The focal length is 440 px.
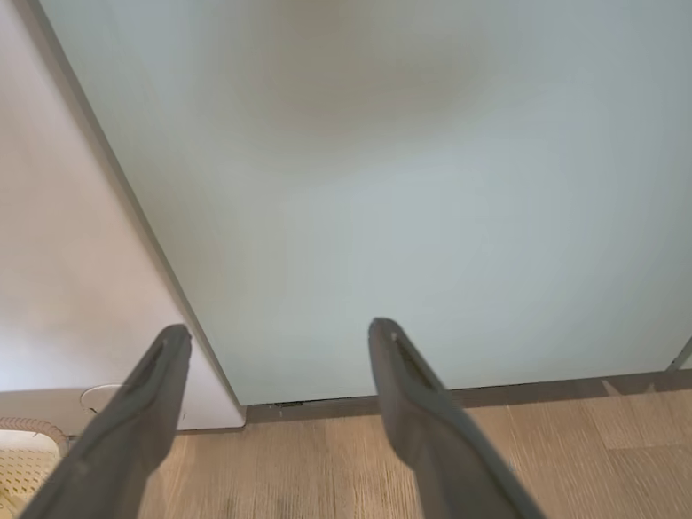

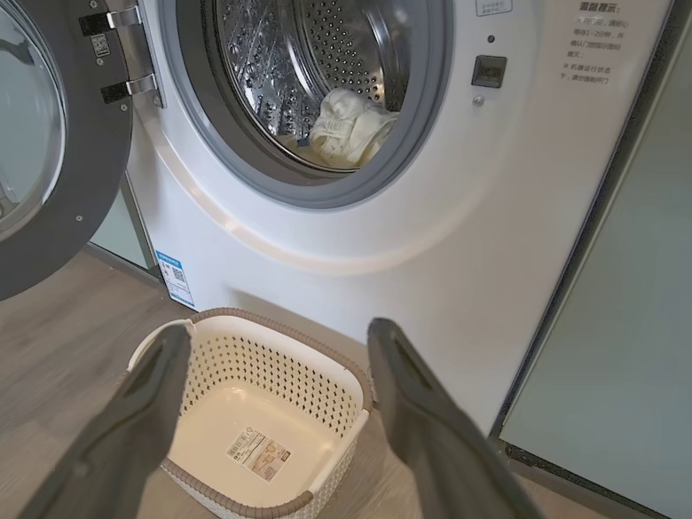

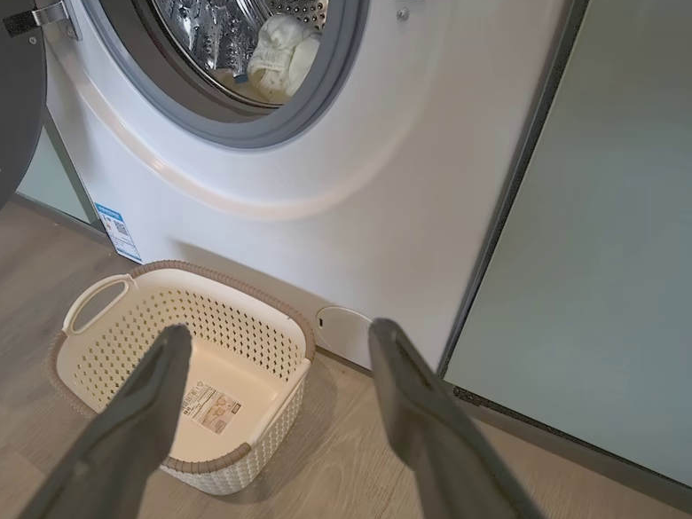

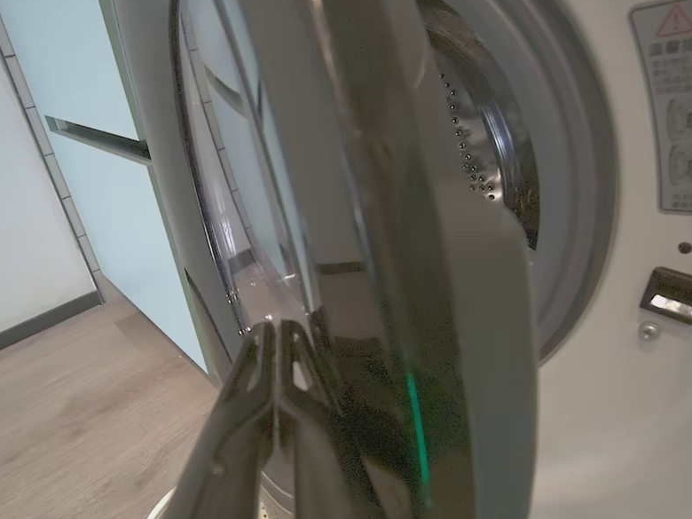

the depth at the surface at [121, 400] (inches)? 31.9
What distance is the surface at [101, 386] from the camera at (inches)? 33.2
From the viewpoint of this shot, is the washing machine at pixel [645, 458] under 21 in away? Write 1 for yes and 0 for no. 1
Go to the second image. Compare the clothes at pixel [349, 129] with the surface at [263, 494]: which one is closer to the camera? surface at [263, 494]
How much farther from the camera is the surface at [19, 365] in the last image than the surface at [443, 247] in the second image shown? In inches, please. 18.7
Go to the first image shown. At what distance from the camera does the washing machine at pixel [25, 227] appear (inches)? 10.5
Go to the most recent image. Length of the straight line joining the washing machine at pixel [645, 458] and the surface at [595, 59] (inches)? 7.8
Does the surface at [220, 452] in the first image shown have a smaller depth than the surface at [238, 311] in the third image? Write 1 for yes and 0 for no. 1
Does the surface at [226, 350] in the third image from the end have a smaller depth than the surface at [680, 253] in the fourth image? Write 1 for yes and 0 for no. 0
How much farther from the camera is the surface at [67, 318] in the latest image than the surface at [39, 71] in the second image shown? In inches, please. 25.6
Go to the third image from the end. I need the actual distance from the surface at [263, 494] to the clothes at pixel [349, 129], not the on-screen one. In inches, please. 20.3
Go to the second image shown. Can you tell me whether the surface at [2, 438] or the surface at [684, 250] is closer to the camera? surface at [684, 250]
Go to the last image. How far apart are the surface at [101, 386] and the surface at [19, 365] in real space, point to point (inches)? 10.5
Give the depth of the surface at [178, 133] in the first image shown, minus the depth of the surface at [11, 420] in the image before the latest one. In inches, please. -12.6
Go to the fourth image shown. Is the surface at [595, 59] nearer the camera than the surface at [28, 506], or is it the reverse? surface at [595, 59]
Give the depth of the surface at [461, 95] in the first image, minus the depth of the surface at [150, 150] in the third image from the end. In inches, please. -13.8
